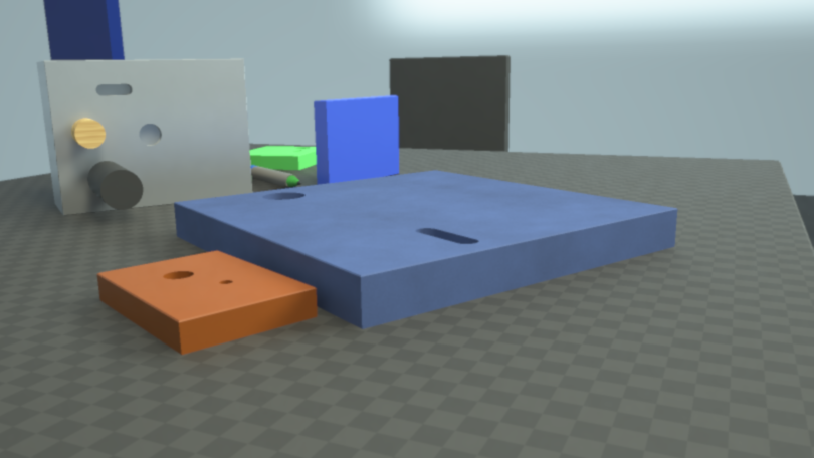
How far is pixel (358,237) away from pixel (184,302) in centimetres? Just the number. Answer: 10
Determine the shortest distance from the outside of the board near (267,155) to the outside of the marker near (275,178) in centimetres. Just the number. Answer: 6
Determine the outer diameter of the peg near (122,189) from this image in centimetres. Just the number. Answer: 3
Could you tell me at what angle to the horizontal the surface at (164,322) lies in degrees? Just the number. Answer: 90
